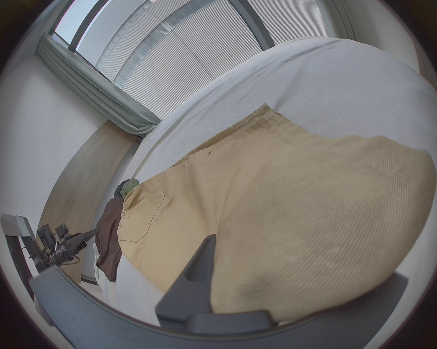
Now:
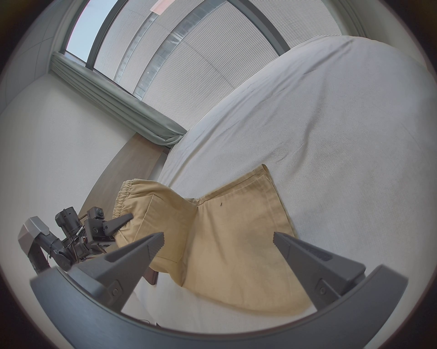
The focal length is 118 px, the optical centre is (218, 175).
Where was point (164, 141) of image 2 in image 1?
[137, 130]
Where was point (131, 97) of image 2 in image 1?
[107, 82]
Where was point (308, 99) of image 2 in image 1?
[282, 81]
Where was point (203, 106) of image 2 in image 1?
[180, 96]
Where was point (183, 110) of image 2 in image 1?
[159, 98]
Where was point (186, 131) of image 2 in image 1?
[160, 121]
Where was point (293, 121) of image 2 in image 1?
[262, 100]
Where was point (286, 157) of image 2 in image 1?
hidden
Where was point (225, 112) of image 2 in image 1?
[199, 100]
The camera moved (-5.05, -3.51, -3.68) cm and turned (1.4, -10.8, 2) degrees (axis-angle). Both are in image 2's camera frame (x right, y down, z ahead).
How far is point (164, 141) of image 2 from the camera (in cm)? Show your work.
In image 1: (137, 130)
Lens distortion: too large to triangulate
Estimated depth ≈ 124.2 cm
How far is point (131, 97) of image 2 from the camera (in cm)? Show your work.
In image 1: (107, 82)
Lens distortion: too large to triangulate
Estimated depth ≈ 91.3 cm
